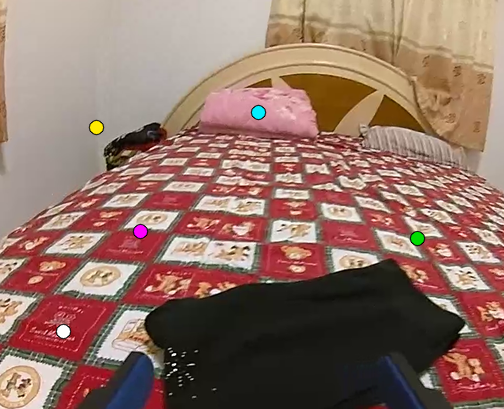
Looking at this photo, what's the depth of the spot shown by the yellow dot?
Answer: Depth: 197.0 centimeters.
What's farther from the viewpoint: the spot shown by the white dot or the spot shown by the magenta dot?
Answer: The spot shown by the magenta dot, by depth.
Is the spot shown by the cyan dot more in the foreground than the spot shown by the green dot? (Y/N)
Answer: N.
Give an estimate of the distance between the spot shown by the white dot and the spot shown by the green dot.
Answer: Best guess: 58.4 centimeters.
